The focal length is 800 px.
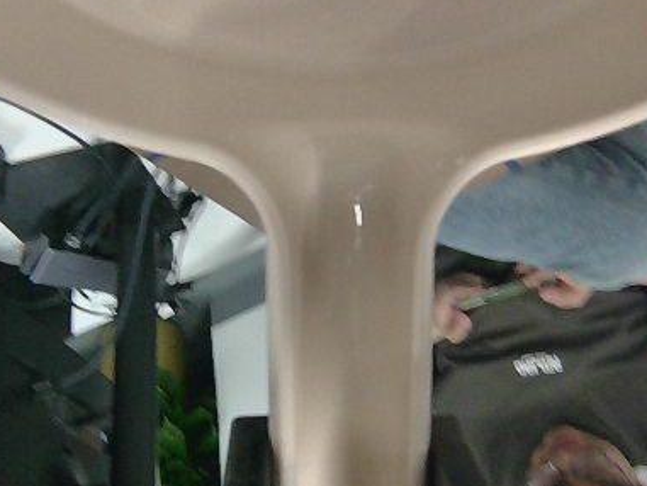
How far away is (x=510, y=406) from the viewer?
123.6 centimetres

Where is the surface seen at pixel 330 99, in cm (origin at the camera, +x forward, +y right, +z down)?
(17.5, 0.1, -3.1)

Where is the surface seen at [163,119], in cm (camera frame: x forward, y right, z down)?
(15.1, -3.1, -2.4)

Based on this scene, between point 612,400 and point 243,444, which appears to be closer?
point 243,444

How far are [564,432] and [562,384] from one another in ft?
0.26

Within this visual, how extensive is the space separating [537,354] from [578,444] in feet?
0.48

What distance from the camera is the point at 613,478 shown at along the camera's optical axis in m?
1.15

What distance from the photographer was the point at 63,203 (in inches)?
30.75

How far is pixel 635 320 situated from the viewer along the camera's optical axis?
3.839 feet

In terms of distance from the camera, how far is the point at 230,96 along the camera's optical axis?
6.73 inches

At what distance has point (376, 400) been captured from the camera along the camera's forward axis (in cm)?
14.2

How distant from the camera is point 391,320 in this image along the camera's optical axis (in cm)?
14.3

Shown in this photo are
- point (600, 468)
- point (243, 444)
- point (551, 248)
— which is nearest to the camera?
point (243, 444)

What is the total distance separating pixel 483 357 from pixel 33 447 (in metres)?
0.75

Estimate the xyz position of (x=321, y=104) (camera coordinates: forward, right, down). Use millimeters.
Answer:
(170, 0, -30)

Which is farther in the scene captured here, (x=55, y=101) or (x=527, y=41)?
(x=527, y=41)

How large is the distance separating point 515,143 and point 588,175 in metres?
0.76

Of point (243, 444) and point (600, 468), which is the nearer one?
point (243, 444)

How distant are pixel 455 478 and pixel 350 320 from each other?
3.3cm

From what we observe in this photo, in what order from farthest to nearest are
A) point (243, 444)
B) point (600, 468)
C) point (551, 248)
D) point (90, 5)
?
point (600, 468) → point (551, 248) → point (90, 5) → point (243, 444)

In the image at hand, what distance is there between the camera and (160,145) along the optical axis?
14.4cm

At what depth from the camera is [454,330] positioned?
121.5 cm

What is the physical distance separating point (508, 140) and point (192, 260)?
821 mm
